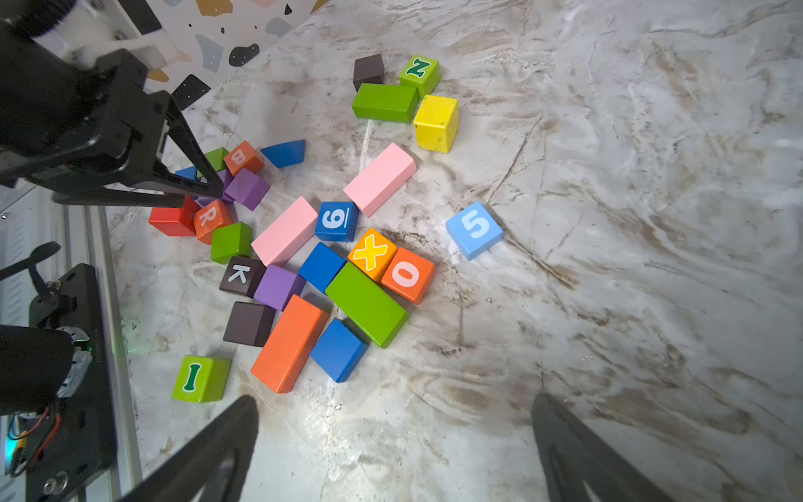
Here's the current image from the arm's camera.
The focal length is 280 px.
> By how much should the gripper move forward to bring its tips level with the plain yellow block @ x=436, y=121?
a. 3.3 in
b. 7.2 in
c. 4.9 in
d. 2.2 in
b
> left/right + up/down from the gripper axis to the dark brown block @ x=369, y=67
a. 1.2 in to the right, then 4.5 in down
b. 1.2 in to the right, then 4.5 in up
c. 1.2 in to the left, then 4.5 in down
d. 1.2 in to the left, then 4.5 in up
d
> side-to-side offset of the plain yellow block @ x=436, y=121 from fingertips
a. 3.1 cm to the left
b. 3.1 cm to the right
b
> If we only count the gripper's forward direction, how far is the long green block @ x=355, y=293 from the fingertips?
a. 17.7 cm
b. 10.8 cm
b
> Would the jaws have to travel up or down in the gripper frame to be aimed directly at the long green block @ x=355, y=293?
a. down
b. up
a
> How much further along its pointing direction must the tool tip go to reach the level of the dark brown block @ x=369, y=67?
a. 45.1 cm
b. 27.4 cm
b
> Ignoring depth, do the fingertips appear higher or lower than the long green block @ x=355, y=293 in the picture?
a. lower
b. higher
a
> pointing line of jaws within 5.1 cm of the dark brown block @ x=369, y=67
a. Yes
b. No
b
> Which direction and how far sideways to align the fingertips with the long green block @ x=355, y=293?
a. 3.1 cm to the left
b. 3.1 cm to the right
a
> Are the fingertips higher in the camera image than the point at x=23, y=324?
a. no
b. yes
a
